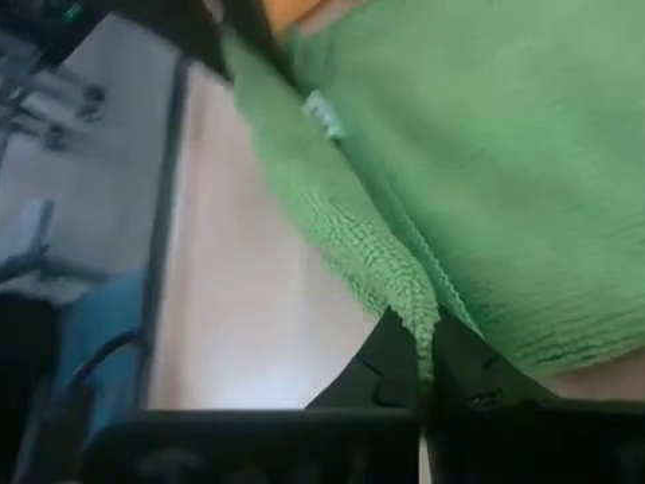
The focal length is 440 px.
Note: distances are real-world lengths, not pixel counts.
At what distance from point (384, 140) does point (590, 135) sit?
6.5 cm

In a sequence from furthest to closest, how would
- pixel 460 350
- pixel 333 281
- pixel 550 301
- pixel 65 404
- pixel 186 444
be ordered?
pixel 65 404, pixel 333 281, pixel 550 301, pixel 460 350, pixel 186 444

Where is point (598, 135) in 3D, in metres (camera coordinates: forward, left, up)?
(0.108, -0.073, 0.028)

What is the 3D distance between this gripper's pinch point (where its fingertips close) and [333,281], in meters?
0.053

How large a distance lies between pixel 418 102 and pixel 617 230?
7.9 centimetres

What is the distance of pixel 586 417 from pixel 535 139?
105 millimetres

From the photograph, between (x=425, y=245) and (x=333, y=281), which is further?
(x=333, y=281)

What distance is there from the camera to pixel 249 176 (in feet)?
0.701

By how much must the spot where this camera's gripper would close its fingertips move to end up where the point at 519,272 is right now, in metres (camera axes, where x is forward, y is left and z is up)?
(0.000, -0.030, 0.011)

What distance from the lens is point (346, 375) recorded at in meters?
0.068

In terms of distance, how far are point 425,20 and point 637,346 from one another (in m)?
0.132

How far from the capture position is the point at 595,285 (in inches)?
3.77

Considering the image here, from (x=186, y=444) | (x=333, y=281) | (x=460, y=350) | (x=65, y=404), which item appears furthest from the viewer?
(x=65, y=404)

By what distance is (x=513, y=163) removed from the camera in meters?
0.120

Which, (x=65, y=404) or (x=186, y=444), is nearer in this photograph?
(x=186, y=444)

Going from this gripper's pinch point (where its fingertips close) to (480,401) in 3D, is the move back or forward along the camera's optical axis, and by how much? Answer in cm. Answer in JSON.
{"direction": "back", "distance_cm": 5.0}

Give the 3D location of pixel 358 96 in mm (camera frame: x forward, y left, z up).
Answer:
(165, -14, 56)

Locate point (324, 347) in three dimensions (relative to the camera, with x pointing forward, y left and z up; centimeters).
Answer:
(15.2, -0.1, -3.7)

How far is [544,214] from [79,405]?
0.209m

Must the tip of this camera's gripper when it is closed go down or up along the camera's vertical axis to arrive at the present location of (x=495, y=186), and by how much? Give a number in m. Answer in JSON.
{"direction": "up", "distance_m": 0.035}

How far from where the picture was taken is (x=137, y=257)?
10.48 inches

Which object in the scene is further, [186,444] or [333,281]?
[333,281]

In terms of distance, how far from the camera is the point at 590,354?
0.304 feet

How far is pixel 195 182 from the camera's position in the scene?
0.247m

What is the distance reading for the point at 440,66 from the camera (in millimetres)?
150

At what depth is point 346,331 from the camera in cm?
14.7

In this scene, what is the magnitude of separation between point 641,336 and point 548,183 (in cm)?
4.5
